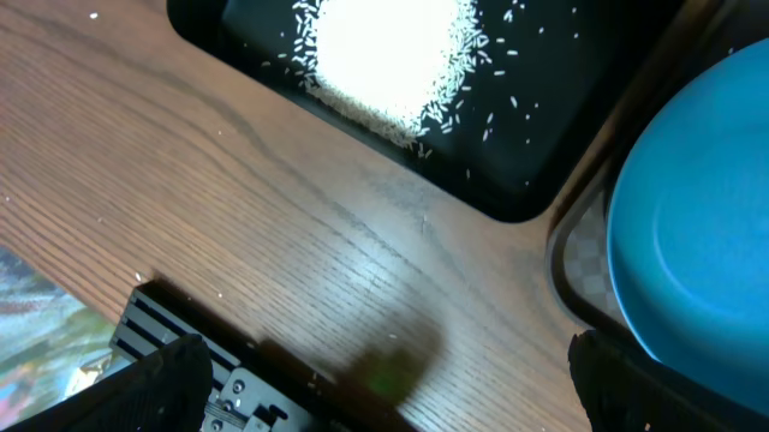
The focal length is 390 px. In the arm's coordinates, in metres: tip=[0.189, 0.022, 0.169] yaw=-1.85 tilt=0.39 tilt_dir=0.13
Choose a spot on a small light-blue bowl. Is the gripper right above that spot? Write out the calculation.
Small light-blue bowl: at (687, 246)
Going straight down, the gripper lands at: (428, 240)
Error right in the image ~ 0.161 m
Error up in the image ~ 0.004 m
Image right, in the arm's axes = (cos(yaw), sin(yaw)) = (cos(-1.85), sin(-1.85)) = (-0.276, -0.961)
Image up, in the arm's axes = (-sin(yaw), cos(yaw)) = (0.961, -0.276)
Move = error right * image right + error up * image up = 0.161 * (-0.276, -0.961) + 0.004 * (0.961, -0.276) = (-0.041, -0.156) m
Target = tip + move = (0.189, 0.022) + (-0.041, -0.156) = (0.148, -0.134) m
Distance to move = sqrt((-0.041)**2 + (-0.156)**2) = 0.161 m
Lined up (within 0.02 m)? 0.161 >= 0.02, so no
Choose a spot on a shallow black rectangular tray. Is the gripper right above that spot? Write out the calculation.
Shallow black rectangular tray: at (570, 73)
Going straight down, the gripper lands at: (428, 240)
Error right in the image ~ 0.087 m
Error up in the image ~ 0.110 m
Image right, in the arm's axes = (cos(yaw), sin(yaw)) = (cos(-1.85), sin(-1.85)) = (-0.276, -0.961)
Image up, in the arm's axes = (-sin(yaw), cos(yaw)) = (0.961, -0.276)
Move = error right * image right + error up * image up = 0.087 * (-0.276, -0.961) + 0.110 * (0.961, -0.276) = (0.082, -0.114) m
Target = tip + move = (0.189, 0.022) + (0.082, -0.114) = (0.271, -0.092) m
Distance to move = sqrt(0.082**2 + (-0.114)**2) = 0.140 m
Lined up (within 0.02 m)? 0.140 >= 0.02, so no
